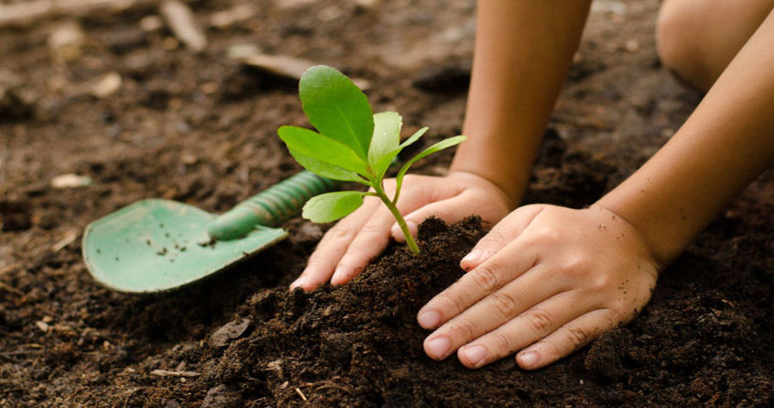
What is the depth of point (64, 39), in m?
3.28
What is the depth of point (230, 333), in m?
1.39
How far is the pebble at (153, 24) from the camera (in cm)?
341.4
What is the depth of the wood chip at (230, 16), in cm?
346.3
